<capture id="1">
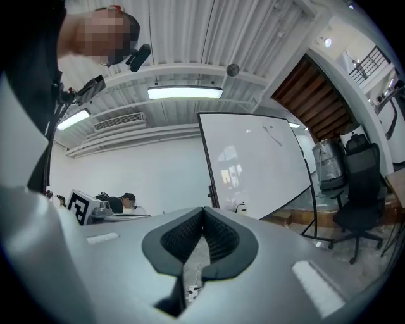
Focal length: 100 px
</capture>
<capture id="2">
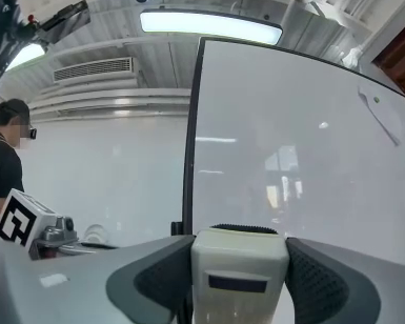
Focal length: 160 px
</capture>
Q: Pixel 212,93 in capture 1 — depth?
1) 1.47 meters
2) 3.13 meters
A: 1
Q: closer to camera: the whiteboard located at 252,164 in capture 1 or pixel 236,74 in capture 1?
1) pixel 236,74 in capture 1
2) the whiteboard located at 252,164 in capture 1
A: 2
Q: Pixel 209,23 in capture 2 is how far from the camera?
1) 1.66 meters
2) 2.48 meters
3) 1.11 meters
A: 3
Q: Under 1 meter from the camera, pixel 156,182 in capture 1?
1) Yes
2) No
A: 2
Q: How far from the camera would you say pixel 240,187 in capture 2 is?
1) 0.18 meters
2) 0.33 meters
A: 2
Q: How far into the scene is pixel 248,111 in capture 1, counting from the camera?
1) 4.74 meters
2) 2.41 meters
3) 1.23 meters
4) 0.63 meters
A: 2
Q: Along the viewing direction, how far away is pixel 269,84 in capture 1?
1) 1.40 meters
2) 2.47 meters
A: 1
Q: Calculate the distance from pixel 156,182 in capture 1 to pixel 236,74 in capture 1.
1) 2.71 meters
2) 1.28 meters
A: 1
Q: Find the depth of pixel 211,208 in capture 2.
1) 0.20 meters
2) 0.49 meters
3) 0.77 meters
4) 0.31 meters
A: 4
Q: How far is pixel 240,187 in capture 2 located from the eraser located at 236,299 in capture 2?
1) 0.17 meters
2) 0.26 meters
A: 2
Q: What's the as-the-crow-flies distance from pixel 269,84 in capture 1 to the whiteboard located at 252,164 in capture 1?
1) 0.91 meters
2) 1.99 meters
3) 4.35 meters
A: 2
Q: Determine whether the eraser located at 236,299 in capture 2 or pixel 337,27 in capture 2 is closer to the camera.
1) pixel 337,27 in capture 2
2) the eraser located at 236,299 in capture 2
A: 2
